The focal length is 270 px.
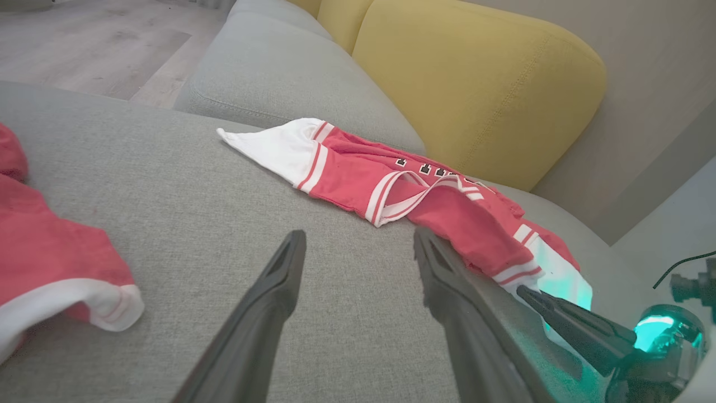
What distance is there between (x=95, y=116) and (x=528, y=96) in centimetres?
71.0

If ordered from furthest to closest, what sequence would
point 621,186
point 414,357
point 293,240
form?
1. point 621,186
2. point 414,357
3. point 293,240

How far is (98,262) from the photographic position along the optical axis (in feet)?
0.443

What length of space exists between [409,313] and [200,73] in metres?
0.596

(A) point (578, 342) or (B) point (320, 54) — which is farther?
(B) point (320, 54)

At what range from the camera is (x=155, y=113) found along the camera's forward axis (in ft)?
1.016

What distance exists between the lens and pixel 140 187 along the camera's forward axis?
8.26 inches

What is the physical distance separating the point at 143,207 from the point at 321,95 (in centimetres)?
48.7

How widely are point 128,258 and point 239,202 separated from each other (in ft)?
0.292

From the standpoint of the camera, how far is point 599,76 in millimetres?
589

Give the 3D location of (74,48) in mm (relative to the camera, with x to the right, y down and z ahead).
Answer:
(-1238, -720, 1107)

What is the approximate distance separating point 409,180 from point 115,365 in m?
0.293

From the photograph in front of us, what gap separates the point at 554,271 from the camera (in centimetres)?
26.8

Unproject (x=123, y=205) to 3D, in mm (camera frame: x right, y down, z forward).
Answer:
(-170, -6, 193)

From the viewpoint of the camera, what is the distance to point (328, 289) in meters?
0.202

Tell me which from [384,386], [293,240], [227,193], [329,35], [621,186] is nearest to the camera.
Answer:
[293,240]

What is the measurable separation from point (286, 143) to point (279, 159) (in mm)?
35

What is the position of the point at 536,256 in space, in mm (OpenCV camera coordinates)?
(183, 43, 276)

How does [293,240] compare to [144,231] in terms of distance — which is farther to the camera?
[144,231]

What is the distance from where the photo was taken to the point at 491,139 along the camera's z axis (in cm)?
62.3

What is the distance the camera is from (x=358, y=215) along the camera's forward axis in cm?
27.7

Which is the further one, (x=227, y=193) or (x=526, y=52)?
(x=526, y=52)

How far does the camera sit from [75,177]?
0.196 metres
